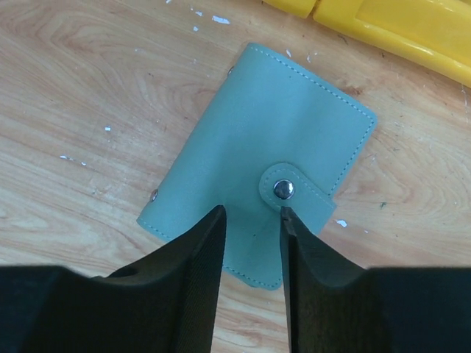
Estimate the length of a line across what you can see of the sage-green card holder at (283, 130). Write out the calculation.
Real span: about 7.9 cm
Edges: (194, 129), (330, 214)
Span in the image = sqrt((330 - 194)^2 + (214 - 129)^2) = 160 px
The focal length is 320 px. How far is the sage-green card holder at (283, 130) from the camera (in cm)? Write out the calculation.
Distance = focal length * real span / span in the image = 320 * 7.9 / 160 = 15.8 cm
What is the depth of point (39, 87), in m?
0.15
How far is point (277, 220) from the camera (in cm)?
15.3
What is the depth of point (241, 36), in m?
0.16
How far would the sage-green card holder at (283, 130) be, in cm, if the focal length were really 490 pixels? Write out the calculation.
Distance = focal length * real span / span in the image = 490 * 7.9 / 160 = 24.2 cm
